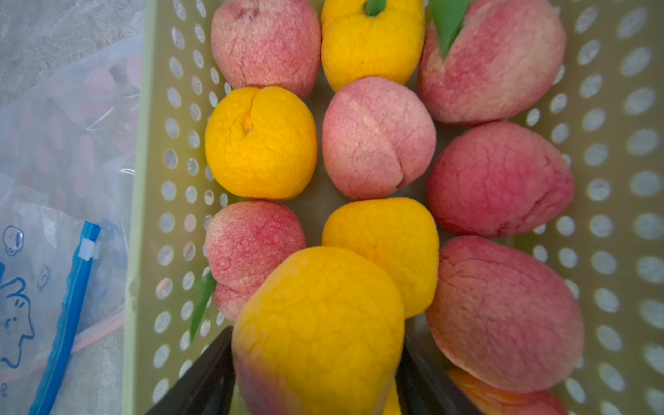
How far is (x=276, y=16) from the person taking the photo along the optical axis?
0.423ft

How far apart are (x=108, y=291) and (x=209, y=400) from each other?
0.189m

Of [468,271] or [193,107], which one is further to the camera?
[193,107]

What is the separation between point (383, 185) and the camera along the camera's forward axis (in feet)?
0.403

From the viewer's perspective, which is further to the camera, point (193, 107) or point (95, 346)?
point (95, 346)

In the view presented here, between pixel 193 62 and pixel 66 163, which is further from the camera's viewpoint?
pixel 66 163

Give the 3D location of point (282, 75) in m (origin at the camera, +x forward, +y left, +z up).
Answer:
(0.137, 0.020, 0.073)

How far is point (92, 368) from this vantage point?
0.195 m

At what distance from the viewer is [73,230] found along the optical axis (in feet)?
0.665

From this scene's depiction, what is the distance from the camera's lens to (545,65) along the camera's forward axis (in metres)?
0.113

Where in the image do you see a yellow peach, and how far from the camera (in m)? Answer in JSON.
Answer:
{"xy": [316, 330], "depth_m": 0.069}

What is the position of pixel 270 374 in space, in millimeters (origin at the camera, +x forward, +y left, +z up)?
(68, 14, -45)

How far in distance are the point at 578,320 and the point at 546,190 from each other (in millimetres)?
53

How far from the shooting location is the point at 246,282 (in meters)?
0.117

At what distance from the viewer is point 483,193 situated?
0.115m

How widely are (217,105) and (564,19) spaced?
185 mm

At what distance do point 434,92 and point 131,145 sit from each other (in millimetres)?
238

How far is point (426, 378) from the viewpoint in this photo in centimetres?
6.7
